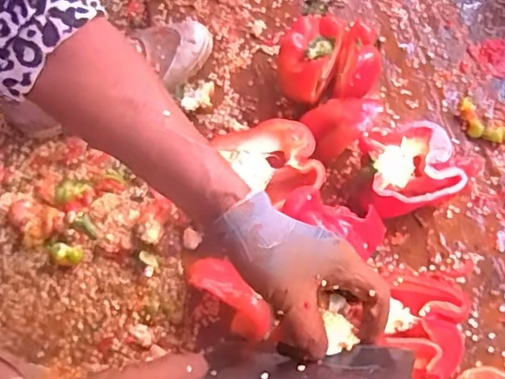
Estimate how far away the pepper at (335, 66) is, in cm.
62.7
